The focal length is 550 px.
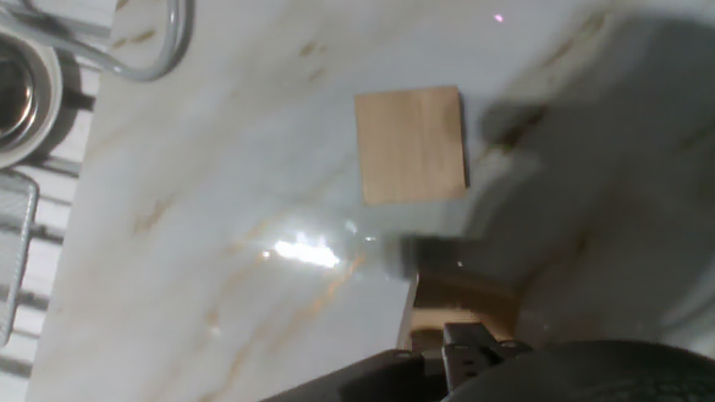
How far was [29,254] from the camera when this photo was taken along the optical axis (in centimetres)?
37.6

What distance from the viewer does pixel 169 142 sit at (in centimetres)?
37.2

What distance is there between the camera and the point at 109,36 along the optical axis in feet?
1.23

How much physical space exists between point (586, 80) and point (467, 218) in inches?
4.66

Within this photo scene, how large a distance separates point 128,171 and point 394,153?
18.5cm

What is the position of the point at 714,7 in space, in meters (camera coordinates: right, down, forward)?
(0.232, -0.126, 0.357)

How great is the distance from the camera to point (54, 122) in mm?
359

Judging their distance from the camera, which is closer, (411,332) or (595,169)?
(411,332)

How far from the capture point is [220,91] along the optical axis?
1.216ft

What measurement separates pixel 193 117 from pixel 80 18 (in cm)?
10.0

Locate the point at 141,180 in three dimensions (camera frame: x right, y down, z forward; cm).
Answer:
(-14.4, -1.4, 37.3)

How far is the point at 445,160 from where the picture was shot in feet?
1.00

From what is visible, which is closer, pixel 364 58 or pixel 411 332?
pixel 411 332

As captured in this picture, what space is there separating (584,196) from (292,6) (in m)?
0.23

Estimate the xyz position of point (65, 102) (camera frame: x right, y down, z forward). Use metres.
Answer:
(-0.195, -0.066, 0.377)

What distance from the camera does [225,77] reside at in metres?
0.37

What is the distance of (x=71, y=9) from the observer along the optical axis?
0.38 metres

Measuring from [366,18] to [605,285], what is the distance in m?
0.23

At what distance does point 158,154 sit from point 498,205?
0.747 feet

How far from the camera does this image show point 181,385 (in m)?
0.37

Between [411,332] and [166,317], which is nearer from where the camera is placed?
[411,332]
